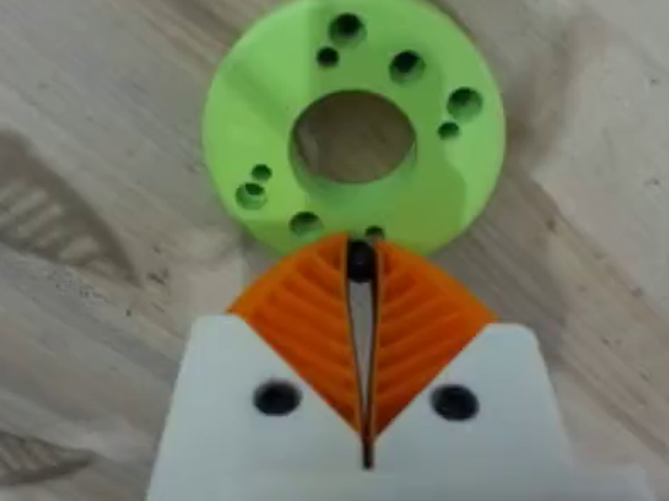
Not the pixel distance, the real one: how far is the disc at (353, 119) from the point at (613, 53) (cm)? 8.0 centimetres
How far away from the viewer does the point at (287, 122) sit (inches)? 7.0 inches
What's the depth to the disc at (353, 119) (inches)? 7.6 inches
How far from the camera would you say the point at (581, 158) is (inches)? 7.8 inches
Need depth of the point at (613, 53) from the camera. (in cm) 18.2 centimetres
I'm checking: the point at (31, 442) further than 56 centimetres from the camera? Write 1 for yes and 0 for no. 0
